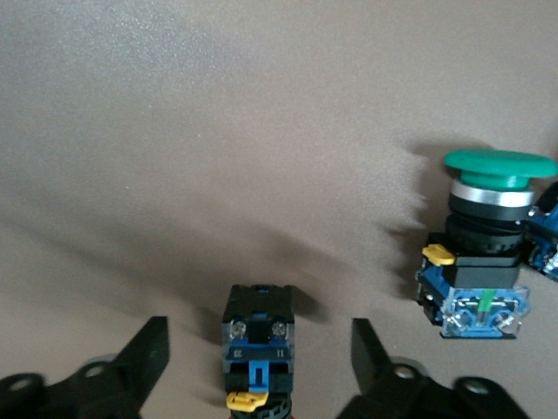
**Question:** Determine whether the red-capped button @ <258, 349> is positioned at a distance of less than 2 inches from the camera. True or false?
**Answer:** False

**Question:** Determine whether the point at <155, 110> is positioned at a distance of less than 4 inches from the camera. True or false?
**Answer:** False

**Question:** Determine whether the point at <228, 72> is positioned at a distance of less than 10 inches from the camera. True or false?
**Answer:** True

